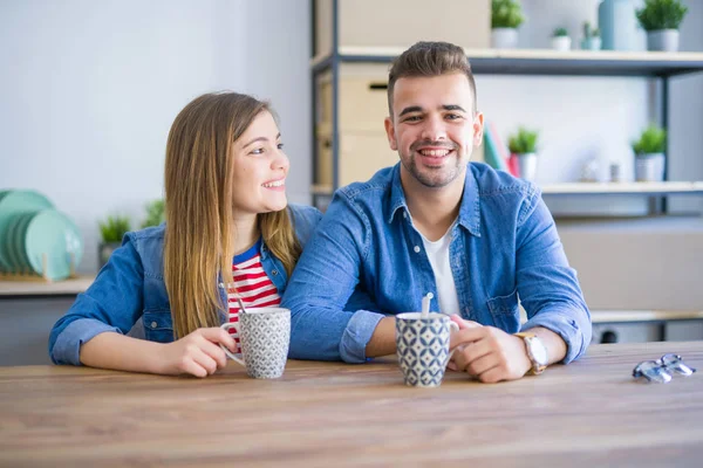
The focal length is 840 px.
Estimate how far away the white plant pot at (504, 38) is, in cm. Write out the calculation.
Endpoints: (490, 38), (518, 38)
True span ~ 10.0 cm
Span in the image = 518 - 490 = 28 px
Depth = focal length * true span / span in the image = 840 * 10.0 / 28 = 300.0 cm
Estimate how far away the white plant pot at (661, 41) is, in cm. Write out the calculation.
Endpoints: (646, 40), (679, 40)
True span ~ 12.0 cm
Span in the image = 679 - 646 = 33 px
Depth = focal length * true span / span in the image = 840 * 12.0 / 33 = 305.5 cm
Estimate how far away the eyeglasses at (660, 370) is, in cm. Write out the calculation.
Endpoints: (633, 377), (685, 362)
True span ~ 8.1 cm
Span in the image = sqrt((685 - 633)**2 + (377 - 362)**2) = 54 px
Depth = focal length * true span / span in the image = 840 * 8.1 / 54 = 126.0 cm
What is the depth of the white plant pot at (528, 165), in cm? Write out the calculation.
Endpoints: (531, 152), (531, 181)
True span ~ 10.7 cm
Span in the image = 181 - 152 = 29 px
Depth = focal length * true span / span in the image = 840 * 10.7 / 29 = 309.9 cm
